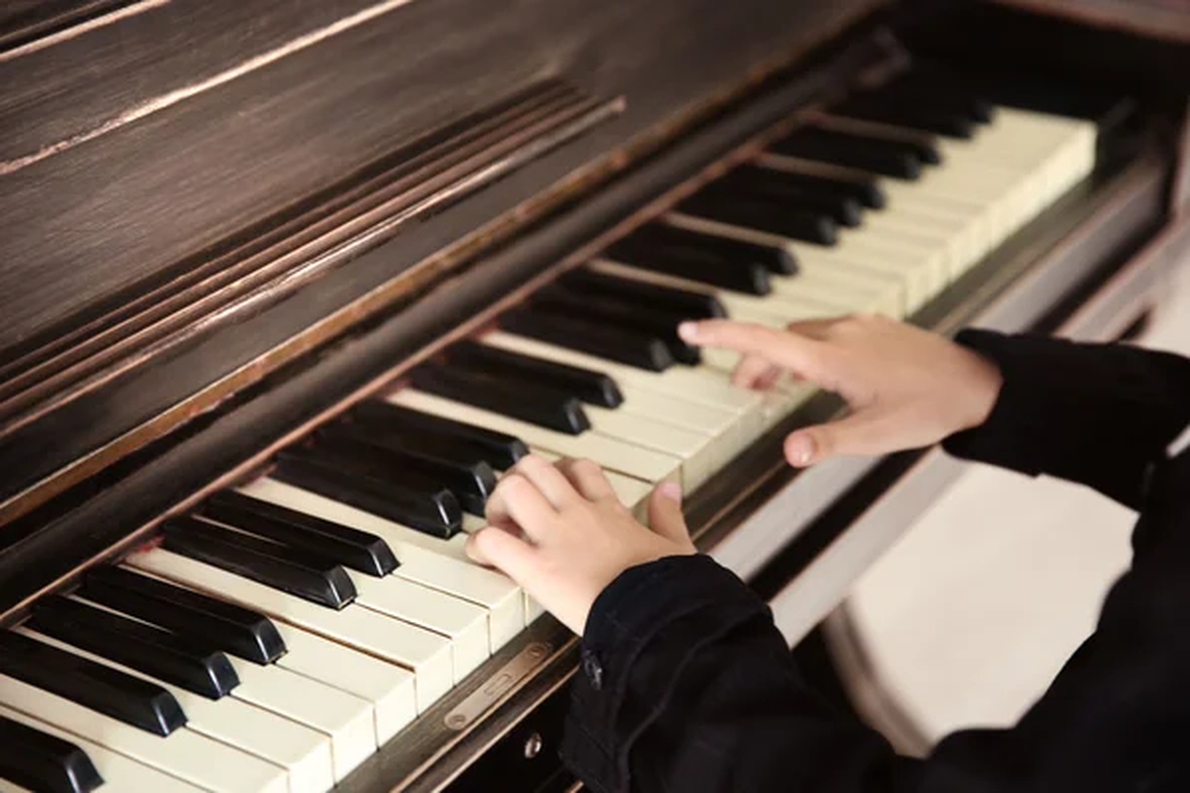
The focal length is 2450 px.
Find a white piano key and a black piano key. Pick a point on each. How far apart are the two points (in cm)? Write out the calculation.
White piano key: pixel (320, 619), depth ≈ 97.4 cm
Black piano key: pixel (137, 647), depth ≈ 95.8 cm
Offset in the image plane ≈ 7.0 cm
Depth offset = 97.4 − 95.8 = 1.6 cm
Straight-line distance = √(offset in the image plane² + depth offset²) = √(7.0² + 1.6²) = 7.2 cm
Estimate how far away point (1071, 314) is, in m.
1.322
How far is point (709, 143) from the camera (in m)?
1.339
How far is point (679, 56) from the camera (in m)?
1.294
